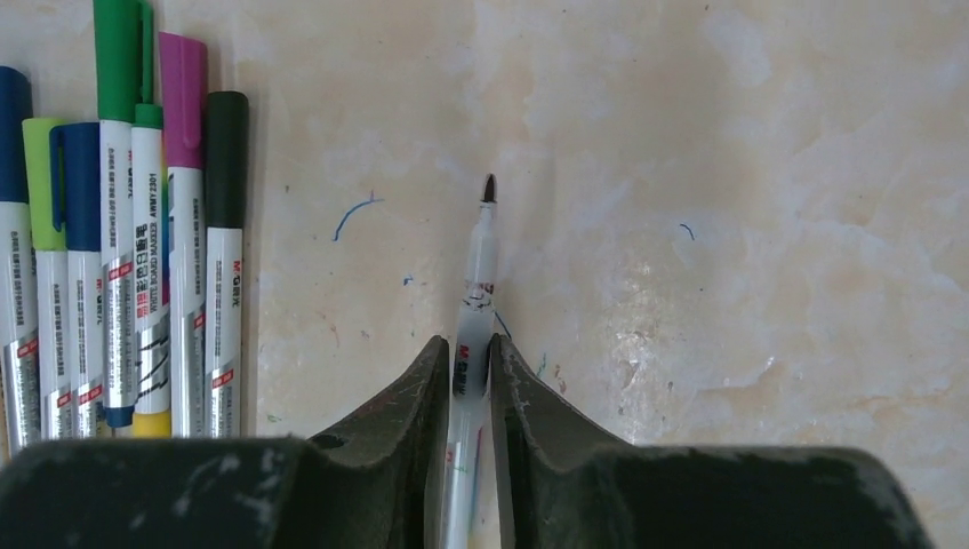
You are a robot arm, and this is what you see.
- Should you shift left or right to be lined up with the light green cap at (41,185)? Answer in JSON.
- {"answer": "left"}
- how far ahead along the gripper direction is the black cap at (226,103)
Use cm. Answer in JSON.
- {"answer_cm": 5.9}
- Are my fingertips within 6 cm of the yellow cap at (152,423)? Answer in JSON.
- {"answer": false}
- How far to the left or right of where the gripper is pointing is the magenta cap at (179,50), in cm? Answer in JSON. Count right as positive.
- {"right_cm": -9.0}
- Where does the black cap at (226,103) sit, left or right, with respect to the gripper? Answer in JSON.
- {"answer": "left"}
